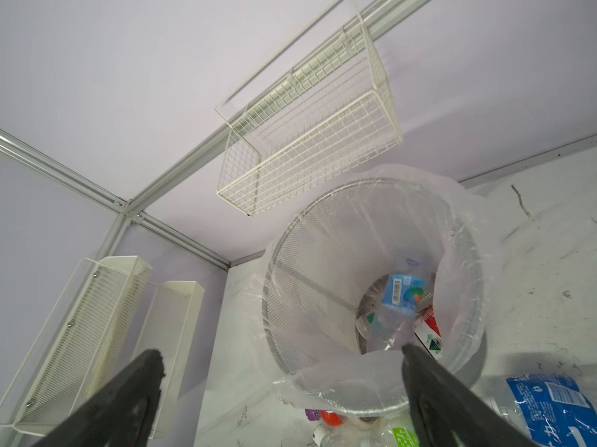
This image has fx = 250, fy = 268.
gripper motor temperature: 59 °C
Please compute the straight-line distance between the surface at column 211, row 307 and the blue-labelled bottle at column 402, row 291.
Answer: about 0.640 metres
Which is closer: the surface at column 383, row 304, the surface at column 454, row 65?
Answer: the surface at column 454, row 65
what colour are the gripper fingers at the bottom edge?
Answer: the gripper fingers are black.
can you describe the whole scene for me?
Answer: a round bin with a see-through plastic liner stands on a pale, marked surface, with some rubbish inside it and a few bottles lying nearby. white racks are fixed to the metal frame and pale panels around it. two dark gripper fingers poke in from the bottom of the view.
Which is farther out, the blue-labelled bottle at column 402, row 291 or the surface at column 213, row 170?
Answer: the surface at column 213, row 170
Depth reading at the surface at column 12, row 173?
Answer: about 0.535 metres
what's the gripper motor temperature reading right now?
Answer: 59 °C
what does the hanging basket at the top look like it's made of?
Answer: white coated metal wire
